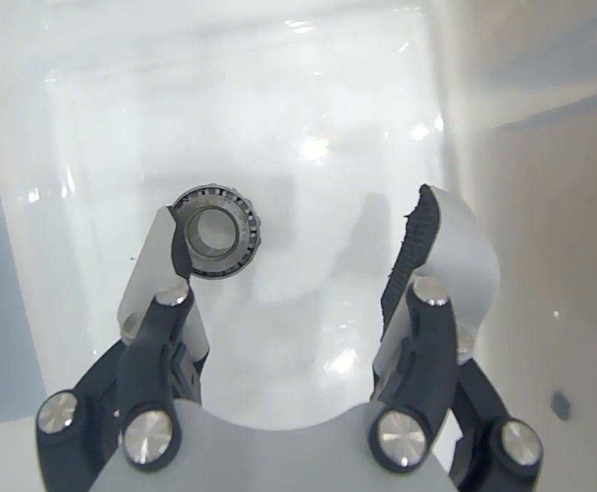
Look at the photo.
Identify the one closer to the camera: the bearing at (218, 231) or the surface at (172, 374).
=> The surface at (172, 374).
